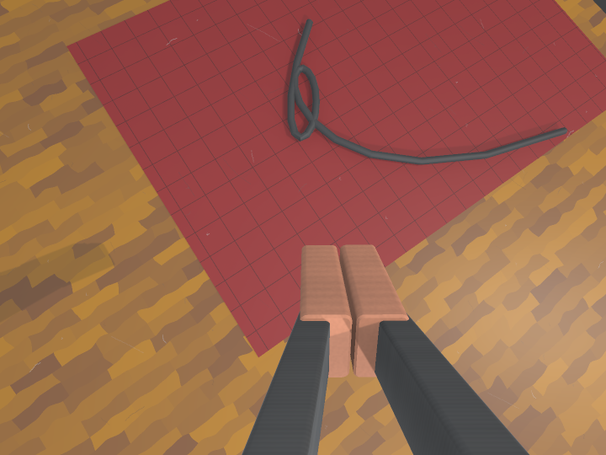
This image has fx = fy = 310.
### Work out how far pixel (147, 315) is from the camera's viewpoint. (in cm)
It's about 25 cm away.

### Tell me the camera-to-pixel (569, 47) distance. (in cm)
Somewhere near 33 cm.

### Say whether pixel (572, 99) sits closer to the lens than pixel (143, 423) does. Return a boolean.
false

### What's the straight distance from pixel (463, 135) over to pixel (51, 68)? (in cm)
Just about 38 cm.

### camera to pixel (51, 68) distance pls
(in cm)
That's 28 cm.

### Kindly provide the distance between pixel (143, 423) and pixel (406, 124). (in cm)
Close to 33 cm.

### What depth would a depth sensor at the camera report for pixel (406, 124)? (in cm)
Estimated at 30 cm.

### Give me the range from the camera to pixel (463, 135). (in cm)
That's 30 cm.

